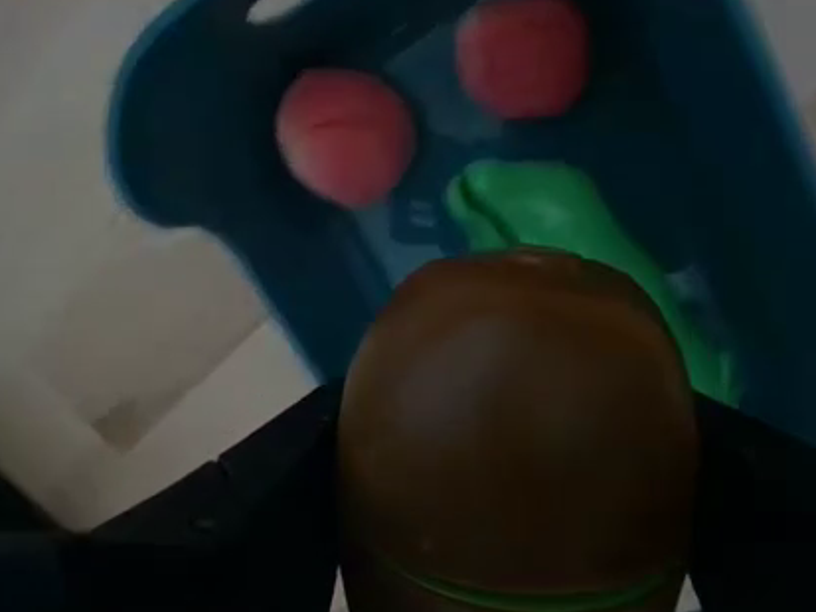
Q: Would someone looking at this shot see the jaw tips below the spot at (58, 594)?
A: No.
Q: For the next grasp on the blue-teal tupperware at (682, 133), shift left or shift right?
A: For the blue-teal tupperware at (682, 133), it's right.
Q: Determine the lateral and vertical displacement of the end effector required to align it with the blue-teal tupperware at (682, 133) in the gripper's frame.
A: It's 4.4 cm right and 4.2 cm up in the gripper's frame.
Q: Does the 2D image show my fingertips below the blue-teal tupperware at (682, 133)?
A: Yes.
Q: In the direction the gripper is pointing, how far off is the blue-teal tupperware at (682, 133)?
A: Around 5.4 cm to go.
